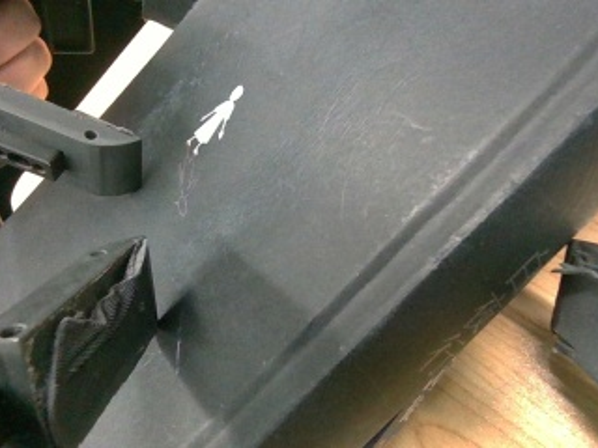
From where the camera is, is the black book located at (x=370, y=176) the more distant one compared to the bench located at (x=499, y=372)?
Nope.
From where the camera is, is the spot at pixel (x=247, y=105) the more distant one compared to the spot at pixel (x=492, y=120)?
Yep.
From where the camera is, is the spot at pixel (x=346, y=163) the more distant one compared to the spot at pixel (x=512, y=327)?
Nope.
What's the as-the-crow-flies distance from the bench located at (x=499, y=372) to the black book located at (x=370, y=176)?
3.1in.
Need depth of the spot at pixel (x=404, y=223) from the camera.
2.6in.
Give me the range from the camera to the spot at pixel (x=410, y=196).
2.7in.
Checking: how far is the spot at pixel (x=79, y=353) from my camera right now?
2.4in.
how far away is the spot at pixel (x=404, y=223) from the spot at pixel (x=346, y=163)
0.8in.
